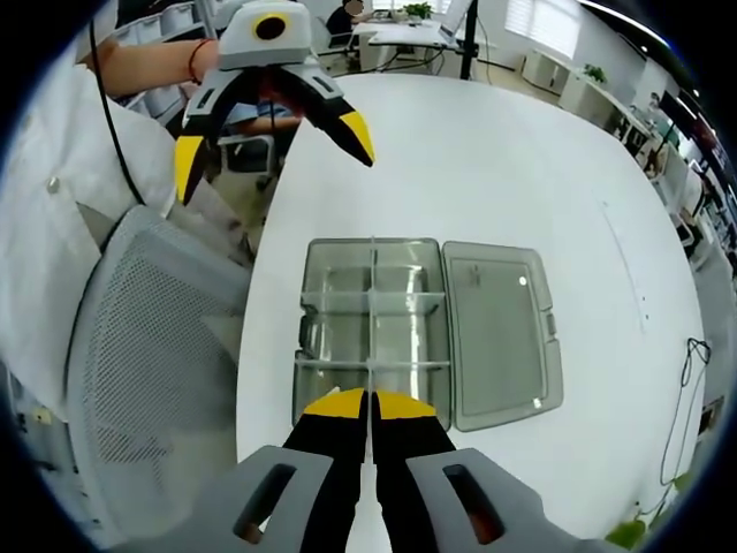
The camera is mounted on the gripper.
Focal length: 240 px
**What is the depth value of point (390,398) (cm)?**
10.0 centimeters, roughly.

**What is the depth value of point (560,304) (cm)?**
22.1 centimeters, roughly.

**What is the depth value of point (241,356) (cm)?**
21.7 centimeters, roughly.

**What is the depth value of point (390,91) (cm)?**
43.8 centimeters, roughly.

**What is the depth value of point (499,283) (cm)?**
21.0 centimeters, roughly.

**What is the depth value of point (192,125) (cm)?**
11.1 centimeters, roughly.

